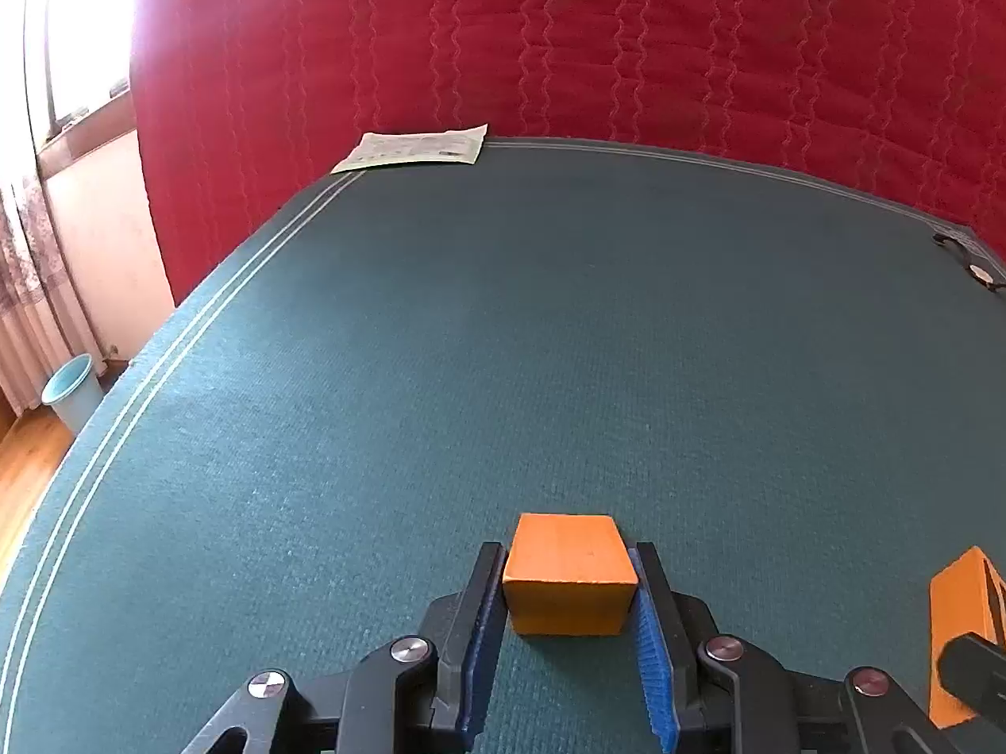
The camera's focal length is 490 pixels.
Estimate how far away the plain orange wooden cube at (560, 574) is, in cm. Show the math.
Actual size ≈ 3.0 cm
Opposite edges: (503, 574), (637, 576)
Size in the image = √((637 - 503)² + (576 - 574)²) = 134 px
Depth = focal length · actual size / size in the image = 490 · 3.0 / 134 = 11.0 cm
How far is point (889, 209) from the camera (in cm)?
42.8
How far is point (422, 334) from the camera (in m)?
0.220
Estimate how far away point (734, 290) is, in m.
0.265
